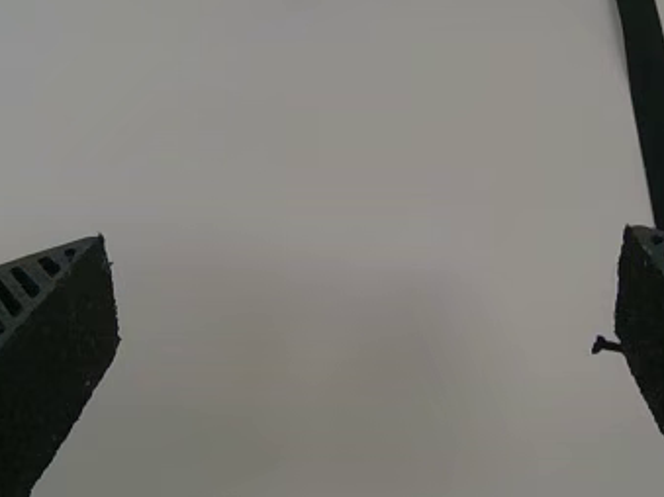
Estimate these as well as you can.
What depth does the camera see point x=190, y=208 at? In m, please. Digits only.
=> 0.362
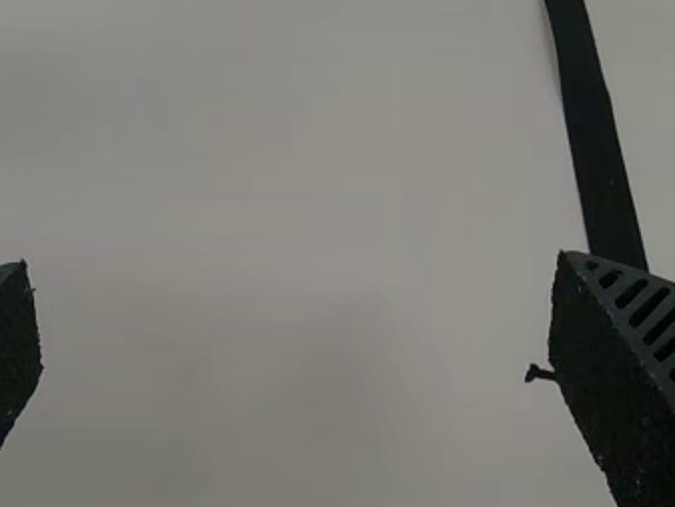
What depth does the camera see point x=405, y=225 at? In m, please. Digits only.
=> 0.356
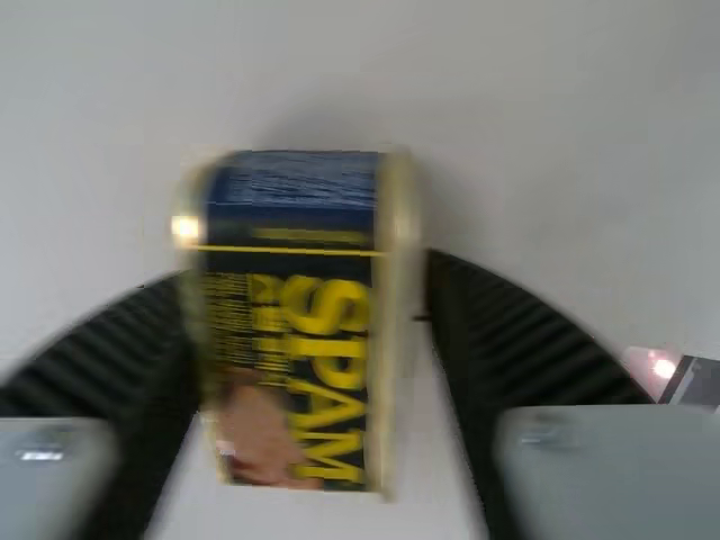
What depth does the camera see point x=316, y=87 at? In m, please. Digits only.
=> 0.131
